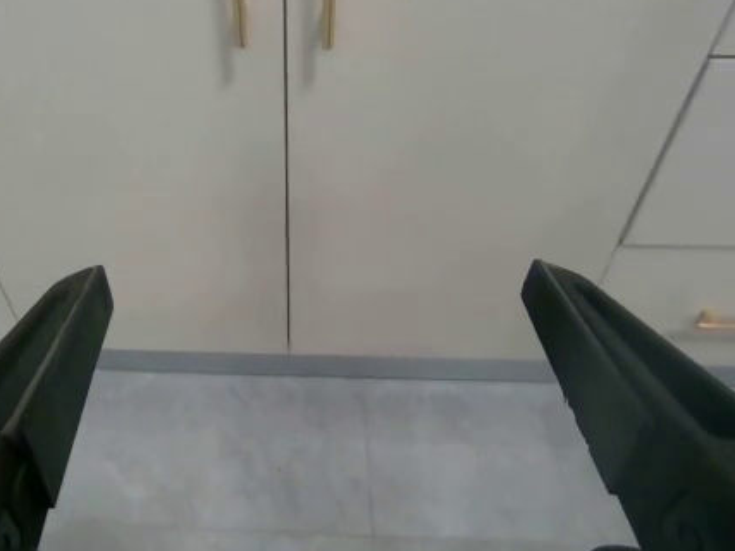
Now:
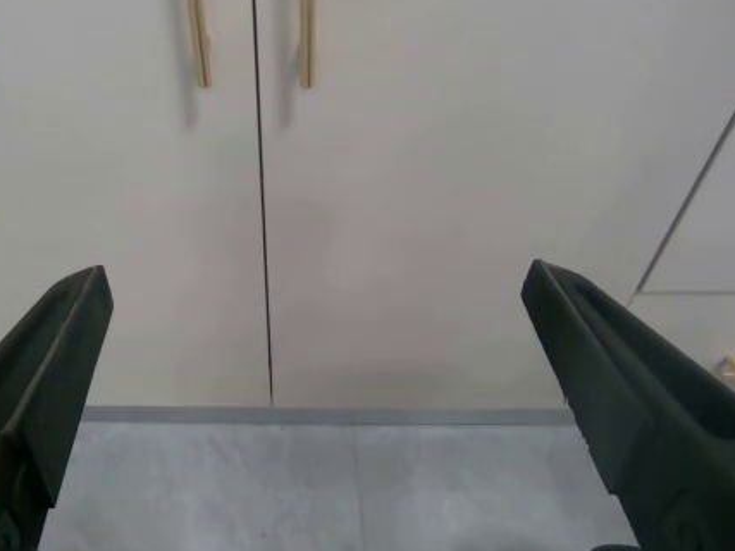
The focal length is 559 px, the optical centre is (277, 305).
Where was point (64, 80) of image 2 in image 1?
[122, 42]
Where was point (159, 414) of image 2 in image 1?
[184, 365]
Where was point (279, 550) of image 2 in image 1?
[293, 482]
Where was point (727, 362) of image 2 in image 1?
[704, 316]
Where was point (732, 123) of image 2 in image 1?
[696, 87]
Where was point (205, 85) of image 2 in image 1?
[241, 45]
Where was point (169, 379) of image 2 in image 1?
[197, 325]
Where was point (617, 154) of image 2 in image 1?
[595, 114]
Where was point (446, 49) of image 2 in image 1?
[446, 18]
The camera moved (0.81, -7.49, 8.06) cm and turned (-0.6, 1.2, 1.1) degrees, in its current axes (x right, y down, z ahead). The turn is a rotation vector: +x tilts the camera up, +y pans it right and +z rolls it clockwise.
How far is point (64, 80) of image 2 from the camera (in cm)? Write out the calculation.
Same point in image 1: (122, 42)
Lens distortion: small
With the camera's turn undone = (122, 42) rotated by (0.6, -1.2, -1.1) degrees = (103, 36)
Parallax in y = 36 - 80 = -44 px
Pixels from centre = 36 - 305 = -269 px
Depth = (focal length · move down - pixels from centre · move ahead) / parallax = (559 · (-7.49) - (-269) · 8.06) / (-44) = (-4186.91 - (-2168.14)) / (-44) = -2018.77 / (-44) = 45.9 cm
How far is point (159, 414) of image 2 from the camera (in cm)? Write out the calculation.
Same point in image 1: (184, 365)
Lens distortion: small
With the camera's turn undone = (184, 365) rotated by (0.6, -1.2, -1.1) degrees = (173, 361)
Parallax in y = 361 - 414 = -53 px
Pixels from centre = 361 - 305 = 56 px
Depth = (focal length · move down - pixels from centre · move ahead) / parallax = (559 · (-7.49) - 56 · 8.06) / (-53) = (-4186.91 - 451.36) / (-53) = -4638.27 / (-53) = 87.5 cm
